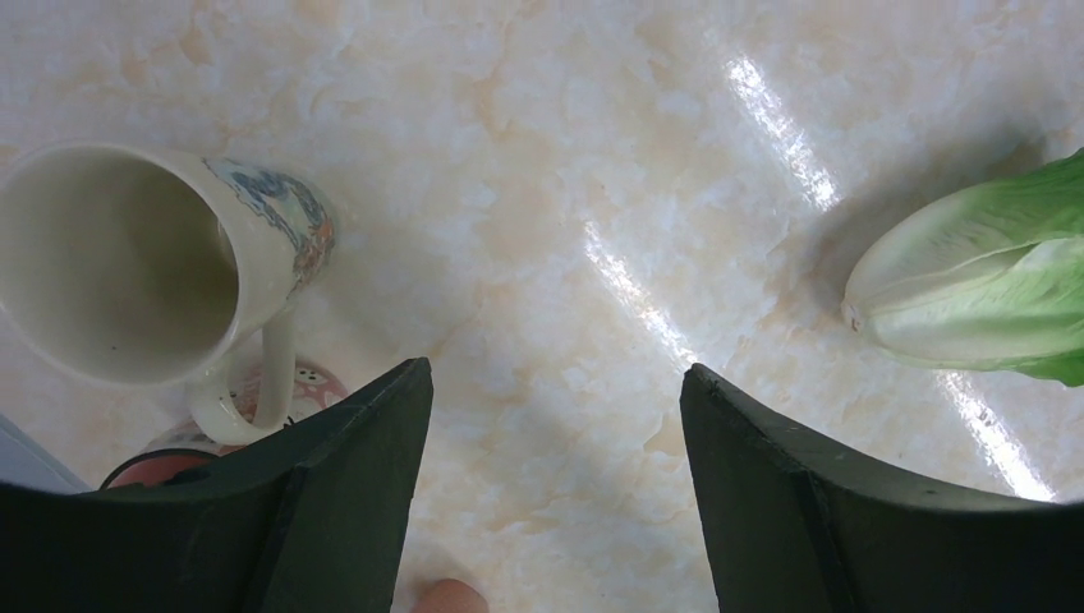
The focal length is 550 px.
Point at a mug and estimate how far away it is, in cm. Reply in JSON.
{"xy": [168, 243], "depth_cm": 28.3}
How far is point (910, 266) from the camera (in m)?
0.291
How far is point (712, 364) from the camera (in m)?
0.362
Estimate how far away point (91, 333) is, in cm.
21.6
